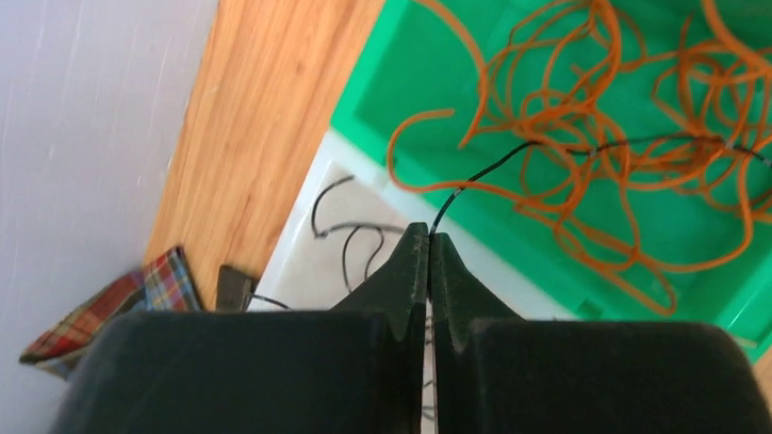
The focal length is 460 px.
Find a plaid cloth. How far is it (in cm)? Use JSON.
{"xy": [153, 289], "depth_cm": 38.5}
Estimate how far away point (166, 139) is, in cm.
36.5
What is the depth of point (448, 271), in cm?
10.5
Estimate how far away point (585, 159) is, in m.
0.204
